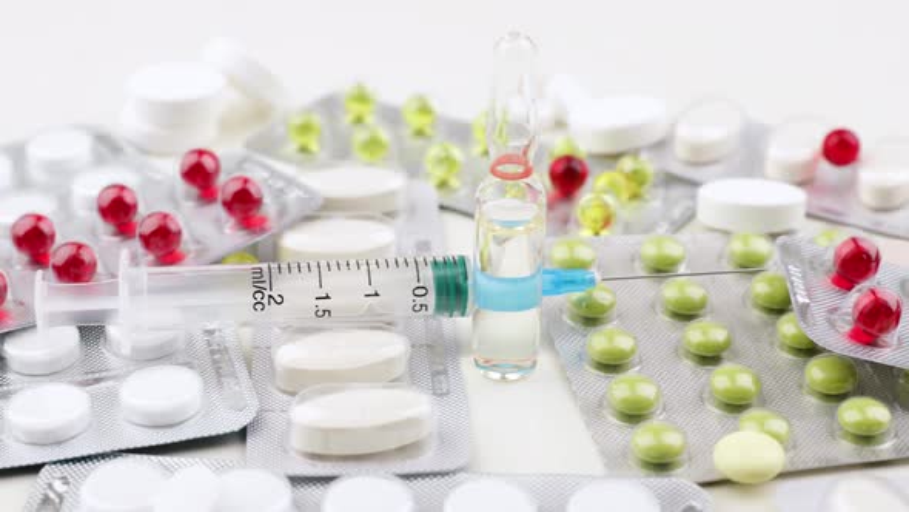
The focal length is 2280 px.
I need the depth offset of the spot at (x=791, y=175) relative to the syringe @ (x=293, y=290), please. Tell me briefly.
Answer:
2.3 in farther.
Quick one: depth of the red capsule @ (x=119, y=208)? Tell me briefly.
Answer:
15.1 in, roughly.
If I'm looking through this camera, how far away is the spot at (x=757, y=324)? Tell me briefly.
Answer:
14.5 in from the camera.
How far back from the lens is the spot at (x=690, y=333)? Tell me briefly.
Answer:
Close to 14.1 in.
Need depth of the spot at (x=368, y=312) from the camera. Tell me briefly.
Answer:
I'd estimate 14.1 in.
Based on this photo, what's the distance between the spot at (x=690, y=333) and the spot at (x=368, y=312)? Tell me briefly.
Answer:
I get 2.0 in.
